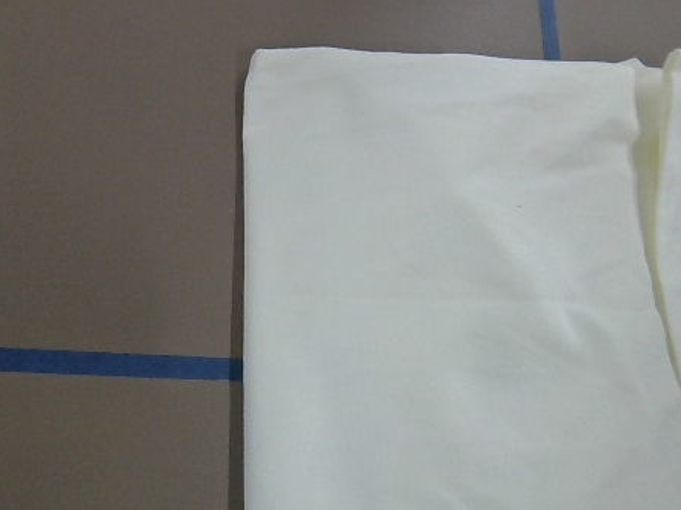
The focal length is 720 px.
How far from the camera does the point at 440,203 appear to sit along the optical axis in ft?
1.174

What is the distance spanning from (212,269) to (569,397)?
175 millimetres

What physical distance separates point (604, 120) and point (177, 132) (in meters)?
0.227

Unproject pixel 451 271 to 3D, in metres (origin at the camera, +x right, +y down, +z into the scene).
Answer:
(0.053, 0.008, 0.346)

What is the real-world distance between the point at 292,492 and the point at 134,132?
0.179m

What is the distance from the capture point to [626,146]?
0.394 metres

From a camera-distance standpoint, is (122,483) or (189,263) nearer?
(122,483)

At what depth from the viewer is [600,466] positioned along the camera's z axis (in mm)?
333

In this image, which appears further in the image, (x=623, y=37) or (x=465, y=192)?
(x=623, y=37)

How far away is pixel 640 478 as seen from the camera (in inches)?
13.21

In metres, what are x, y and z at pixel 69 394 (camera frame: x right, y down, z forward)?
(-0.113, 0.058, 0.292)

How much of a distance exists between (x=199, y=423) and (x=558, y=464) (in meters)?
0.161

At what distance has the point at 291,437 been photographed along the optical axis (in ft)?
0.997

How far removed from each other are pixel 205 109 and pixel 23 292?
12.1 centimetres

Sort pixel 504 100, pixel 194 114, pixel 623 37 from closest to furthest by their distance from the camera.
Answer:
pixel 194 114 < pixel 504 100 < pixel 623 37

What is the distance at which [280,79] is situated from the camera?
1.174 feet

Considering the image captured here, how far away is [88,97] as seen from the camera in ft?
1.091

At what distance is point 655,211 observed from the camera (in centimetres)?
38.6

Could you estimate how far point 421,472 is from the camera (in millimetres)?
315

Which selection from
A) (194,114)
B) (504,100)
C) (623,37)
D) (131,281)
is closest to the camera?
(131,281)

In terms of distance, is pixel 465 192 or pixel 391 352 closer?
pixel 391 352

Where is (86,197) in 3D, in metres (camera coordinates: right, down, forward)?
(-0.115, -0.026, 0.318)

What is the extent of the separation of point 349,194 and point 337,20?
10.0 cm
